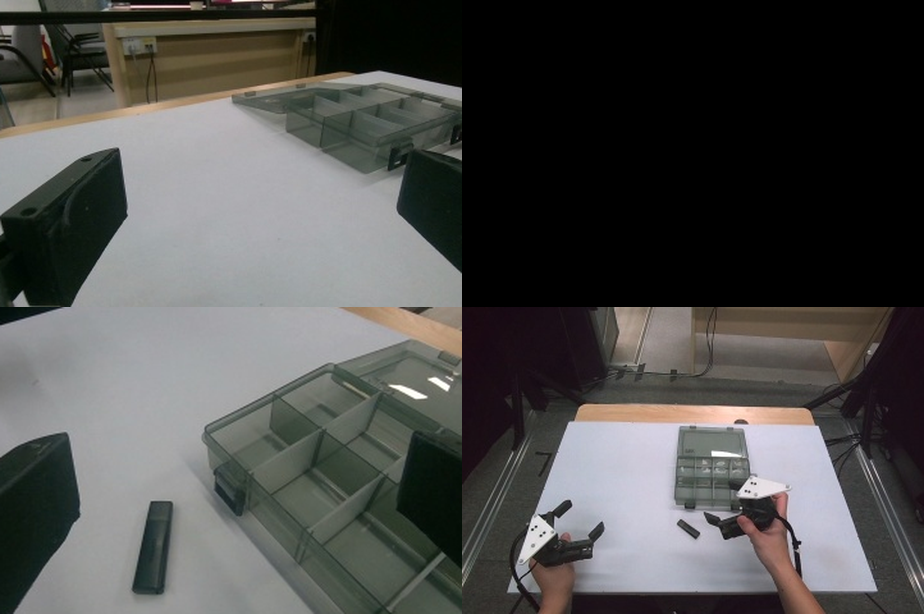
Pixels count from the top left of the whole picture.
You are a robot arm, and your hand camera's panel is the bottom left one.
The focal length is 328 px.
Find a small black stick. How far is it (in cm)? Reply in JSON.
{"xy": [152, 546], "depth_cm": 20.2}
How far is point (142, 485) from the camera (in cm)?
24.3
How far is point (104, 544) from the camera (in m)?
0.213
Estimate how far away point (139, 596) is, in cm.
19.0
